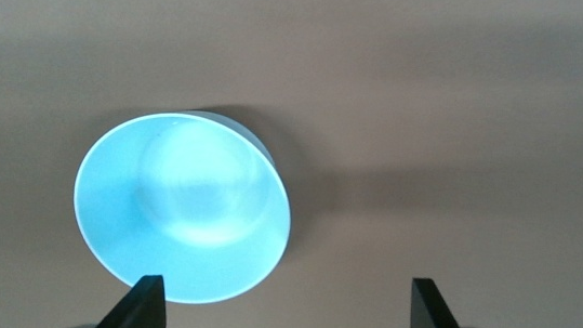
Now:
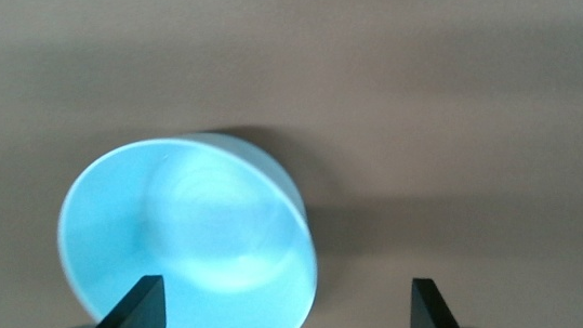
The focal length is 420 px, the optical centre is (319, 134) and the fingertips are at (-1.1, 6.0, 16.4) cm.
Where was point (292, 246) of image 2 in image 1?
[266, 207]
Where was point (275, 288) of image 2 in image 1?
[250, 241]
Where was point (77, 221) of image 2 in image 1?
[87, 186]
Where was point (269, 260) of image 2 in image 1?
[247, 219]
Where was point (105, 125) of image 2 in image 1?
[105, 104]
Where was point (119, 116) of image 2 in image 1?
[118, 97]
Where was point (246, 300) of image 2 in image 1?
[225, 252]
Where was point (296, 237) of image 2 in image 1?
[270, 200]
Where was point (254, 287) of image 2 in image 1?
[233, 241]
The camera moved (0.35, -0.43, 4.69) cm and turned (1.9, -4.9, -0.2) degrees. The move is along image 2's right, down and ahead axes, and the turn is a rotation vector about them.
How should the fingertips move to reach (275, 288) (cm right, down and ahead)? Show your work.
Same point in image 1: (250, 241)
Lens distortion: small
Without the rotation = (250, 241) rotated by (-1.9, 4.9, 0.2) degrees = (286, 255)
Parallax in y = 255 - 288 = -33 px
Pixels from centre = 255 - 134 = 121 px
Depth = (focal length * move down - pixels from centre * move ahead) / parallax = (420 * (-0.43) - 121 * 4.69) / (-33) = (-180.6 - 567.49) / (-33) = -748.09 / (-33) = 22.7 cm
Right of the camera = (x - centre x) * depth / focal length = (275 - 319) * 22.7 / 420 = -2.4 cm
Down from the camera = (y - centre y) * depth / focal length = (288 - 134) * 22.7 / 420 = 8.3 cm
Offset = (right, down, depth) - fingertips = (-2.4, 8.3, 22.7) - (-1.1, 6.0, 16.4) = (-1.3, 2.3, 6.3) cm
Is that point where the fingertips would close? no
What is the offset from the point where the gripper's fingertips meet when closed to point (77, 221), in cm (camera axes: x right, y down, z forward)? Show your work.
Same point in image 1: (87, 186)
Lens distortion: small
Without the rotation = (87, 186) rotated by (-1.9, 4.9, 0.2) degrees = (131, 197)
Parallax in x = 131 - 77 = 54 px
Pixels from centre = 131 - 319 = -188 px
Depth = (focal length * move right - pixels from centre * move ahead) / parallax = (420 * 0.35 - (-188) * 4.69) / 54 = (147 - (-881.72)) / 54 = 1028.72 / 54 = 19.1 cm
Right of the camera = (x - centre x) * depth / focal length = (77 - 319) * 19.1 / 420 = -11.0 cm
Down from the camera = (y - centre y) * depth / focal length = (221 - 134) * 19.1 / 420 = 4.0 cm
Offset = (right, down, depth) - fingertips = (-11.0, 4.0, 19.1) - (-1.1, 6.0, 16.4) = (-9.9, -2.0, 2.7) cm
Is that point where the fingertips would close? no
